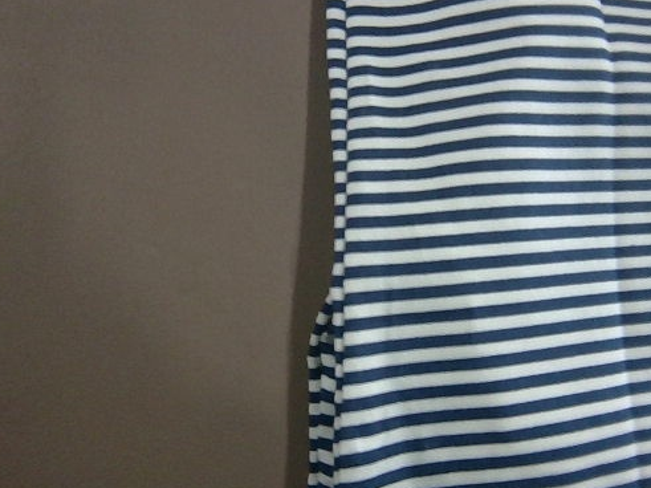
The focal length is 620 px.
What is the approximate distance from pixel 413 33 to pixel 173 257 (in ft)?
0.313

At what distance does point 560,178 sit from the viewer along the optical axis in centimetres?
17.5

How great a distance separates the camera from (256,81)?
0.591ft

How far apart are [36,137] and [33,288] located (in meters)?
0.043

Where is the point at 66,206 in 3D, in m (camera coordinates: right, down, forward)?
(-0.072, -0.011, 0.172)

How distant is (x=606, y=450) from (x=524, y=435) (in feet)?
0.075

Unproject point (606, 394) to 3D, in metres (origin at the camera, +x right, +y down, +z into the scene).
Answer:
(0.075, 0.040, 0.166)

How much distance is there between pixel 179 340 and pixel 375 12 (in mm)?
110

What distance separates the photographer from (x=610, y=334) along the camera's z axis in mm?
170

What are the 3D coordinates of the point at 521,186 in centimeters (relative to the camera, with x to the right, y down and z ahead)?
(5.5, -1.6, 17.2)

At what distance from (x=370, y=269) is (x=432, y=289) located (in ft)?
0.059

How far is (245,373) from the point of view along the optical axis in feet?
0.553

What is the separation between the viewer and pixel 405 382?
0.535 ft

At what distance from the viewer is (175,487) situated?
0.536ft

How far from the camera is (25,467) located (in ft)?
0.529

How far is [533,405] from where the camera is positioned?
163mm

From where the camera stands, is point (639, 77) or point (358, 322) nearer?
point (358, 322)

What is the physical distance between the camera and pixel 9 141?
0.173m

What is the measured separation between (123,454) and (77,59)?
112 mm

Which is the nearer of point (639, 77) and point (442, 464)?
point (442, 464)
